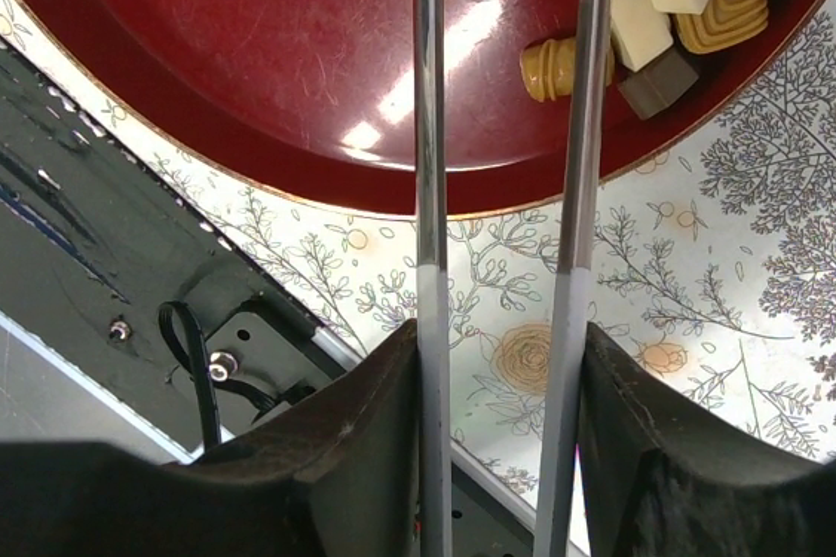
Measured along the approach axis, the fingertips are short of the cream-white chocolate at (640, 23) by 4 in.
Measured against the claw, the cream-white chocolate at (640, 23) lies right.
